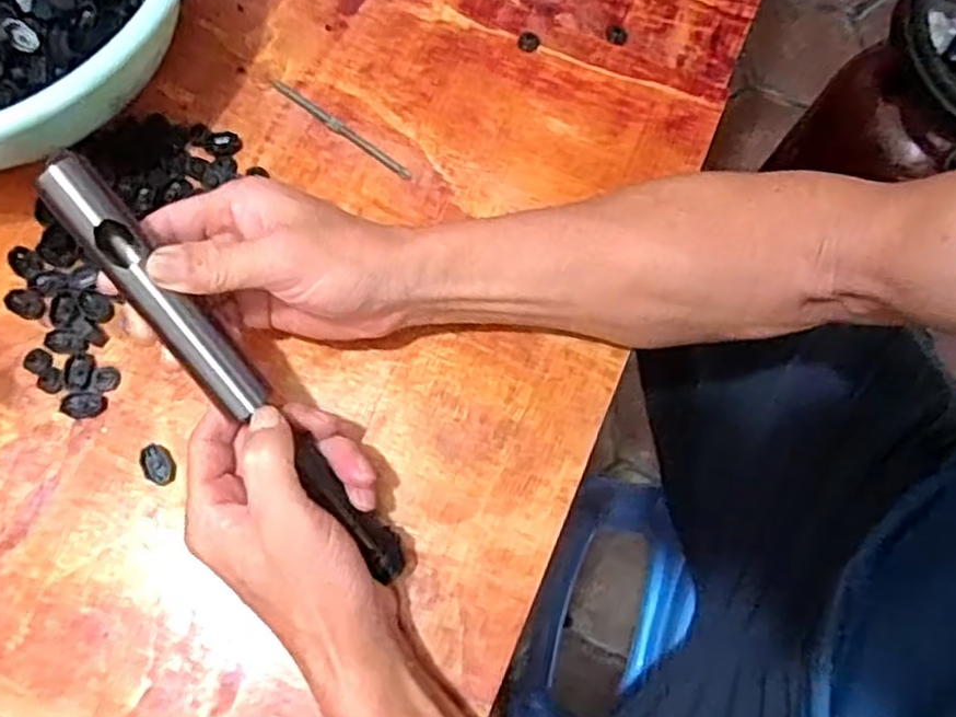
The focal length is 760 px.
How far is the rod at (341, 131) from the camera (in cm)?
48.1
